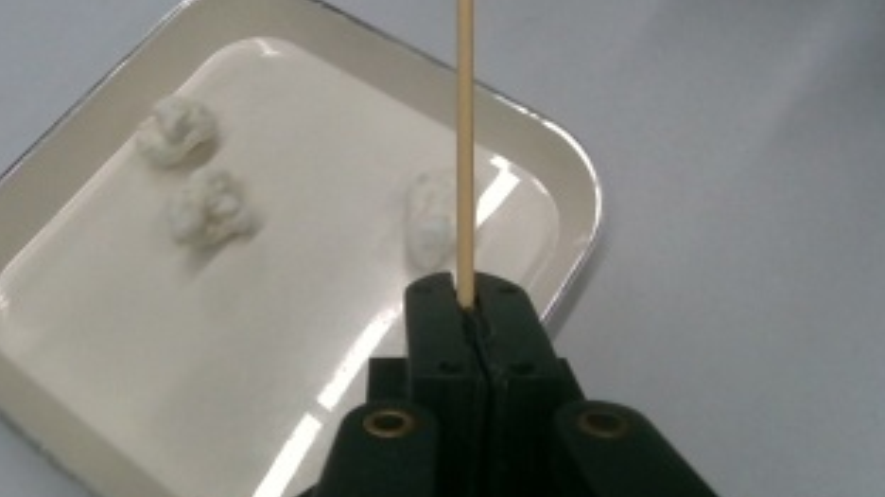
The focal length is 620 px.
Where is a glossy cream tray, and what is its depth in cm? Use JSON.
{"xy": [165, 353], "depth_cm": 17.2}
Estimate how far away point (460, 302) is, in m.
0.100
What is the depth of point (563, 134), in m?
0.174
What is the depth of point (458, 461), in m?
0.080
